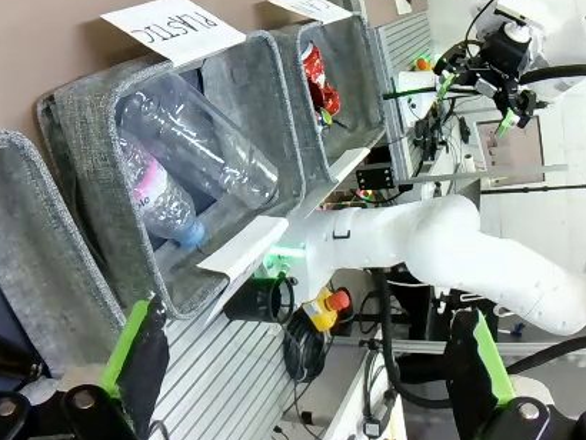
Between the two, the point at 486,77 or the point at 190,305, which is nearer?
the point at 190,305

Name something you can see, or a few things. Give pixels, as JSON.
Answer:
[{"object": "red can", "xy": [316, 77]}]

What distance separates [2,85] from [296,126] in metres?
0.39

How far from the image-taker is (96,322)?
369 mm

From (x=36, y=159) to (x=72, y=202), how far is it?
4.92 inches

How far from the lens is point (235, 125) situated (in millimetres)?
641

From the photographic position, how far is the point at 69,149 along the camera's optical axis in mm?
410

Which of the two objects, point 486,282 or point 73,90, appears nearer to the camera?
point 73,90

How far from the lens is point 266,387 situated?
1.01m

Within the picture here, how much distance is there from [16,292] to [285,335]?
0.76 metres

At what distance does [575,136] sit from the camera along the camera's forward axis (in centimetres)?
295.2

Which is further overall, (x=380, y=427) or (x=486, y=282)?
(x=380, y=427)

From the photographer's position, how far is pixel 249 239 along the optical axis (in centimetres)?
57.1

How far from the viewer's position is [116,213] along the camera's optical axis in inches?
15.91

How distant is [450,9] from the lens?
2.90m

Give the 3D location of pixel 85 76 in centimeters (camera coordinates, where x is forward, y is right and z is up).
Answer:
(46.1, -20.1, 13.8)

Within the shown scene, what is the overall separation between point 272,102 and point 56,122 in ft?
0.92

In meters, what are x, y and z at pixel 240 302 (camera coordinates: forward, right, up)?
(0.907, -0.091, -0.146)
